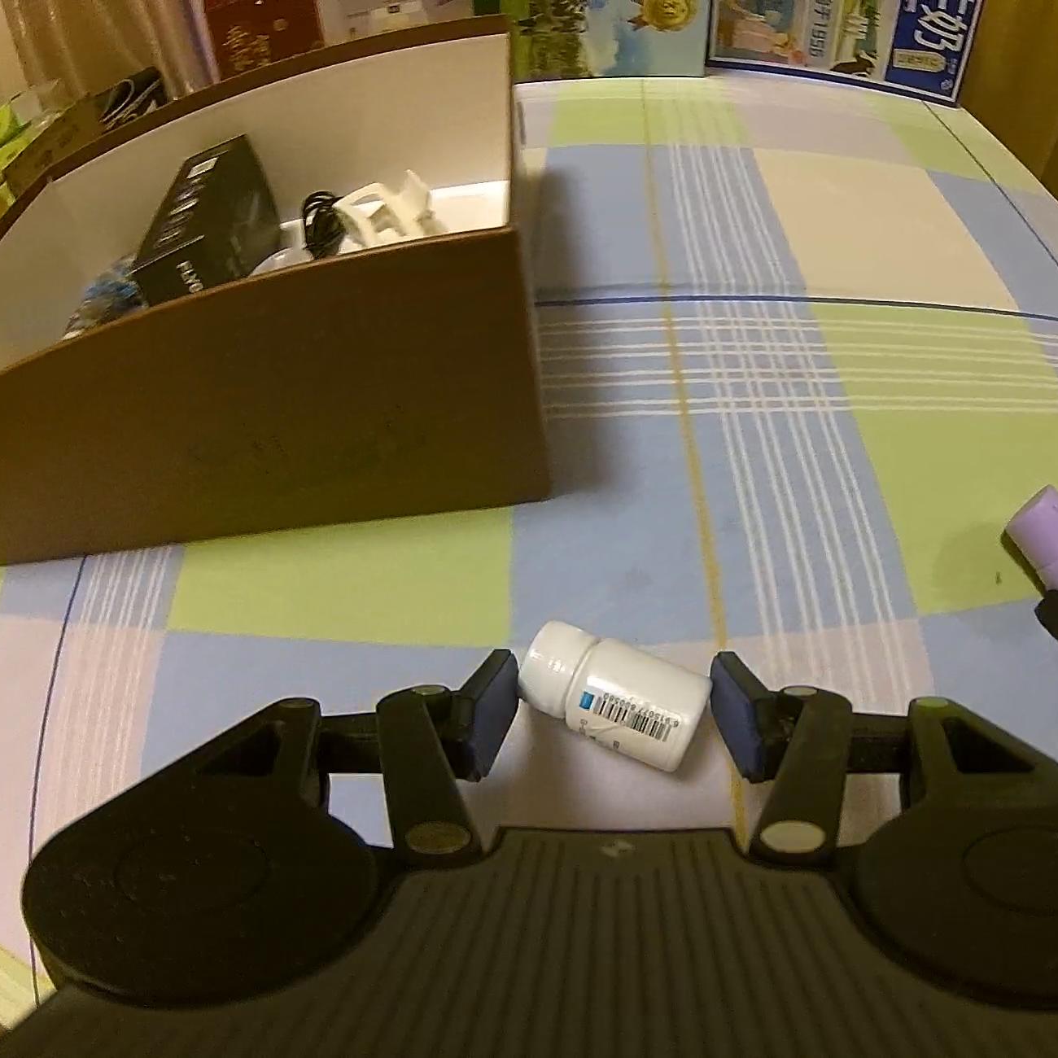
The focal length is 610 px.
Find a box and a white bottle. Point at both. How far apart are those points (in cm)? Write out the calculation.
Box: at (357, 387), depth ≈ 16.0 cm
White bottle: at (638, 703), depth ≈ 13.9 cm
Gap across the image ≈ 11.4 cm
Depth gap = 16.0 - 13.9 = 2.1 cm
Total distance = sqrt(gap across the image^2 + depth gap^2) = sqrt(11.4^2 + 2.1^2) = 11.6 cm
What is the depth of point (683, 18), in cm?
39.7
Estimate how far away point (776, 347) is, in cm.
27.1
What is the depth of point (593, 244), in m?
0.310
